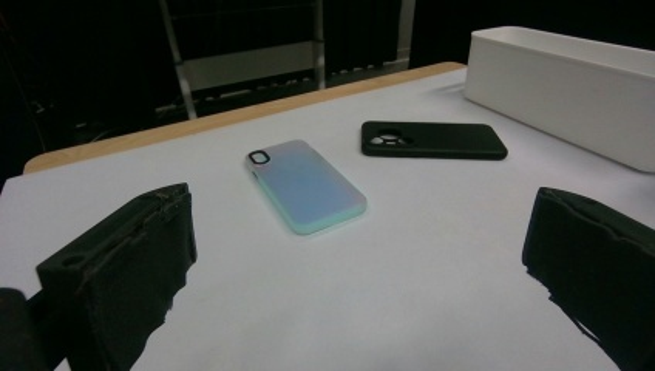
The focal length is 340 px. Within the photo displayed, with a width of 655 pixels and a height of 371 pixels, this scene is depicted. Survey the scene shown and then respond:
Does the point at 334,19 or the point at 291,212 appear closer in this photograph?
the point at 291,212

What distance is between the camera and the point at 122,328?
2.46 inches

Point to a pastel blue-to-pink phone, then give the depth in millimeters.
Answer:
(306, 184), 325 millimeters

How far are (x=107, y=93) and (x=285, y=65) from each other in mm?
882

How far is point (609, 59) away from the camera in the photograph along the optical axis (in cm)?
41.2

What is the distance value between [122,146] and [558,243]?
0.500 metres

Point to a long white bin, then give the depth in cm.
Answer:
[566,87], 38.1 cm

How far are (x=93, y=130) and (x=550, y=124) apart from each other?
1.980 metres

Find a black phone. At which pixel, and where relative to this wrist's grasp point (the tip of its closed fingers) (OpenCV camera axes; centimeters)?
(431,139), offset (11.3, -6.2, 28.1)

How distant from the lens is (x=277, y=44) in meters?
1.977

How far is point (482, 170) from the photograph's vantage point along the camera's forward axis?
1.175 ft

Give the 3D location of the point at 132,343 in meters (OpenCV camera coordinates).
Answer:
(-0.038, 0.031, 0.065)

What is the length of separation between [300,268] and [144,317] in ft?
0.618

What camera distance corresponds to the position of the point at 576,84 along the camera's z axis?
1.214 feet

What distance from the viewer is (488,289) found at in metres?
0.235

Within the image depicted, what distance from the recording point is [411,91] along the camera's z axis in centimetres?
55.3

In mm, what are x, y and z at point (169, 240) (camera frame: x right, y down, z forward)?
(-37, 13, 77)

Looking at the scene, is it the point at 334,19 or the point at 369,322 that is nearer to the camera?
the point at 369,322

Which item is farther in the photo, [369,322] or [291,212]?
[291,212]

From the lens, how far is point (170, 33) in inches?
57.38
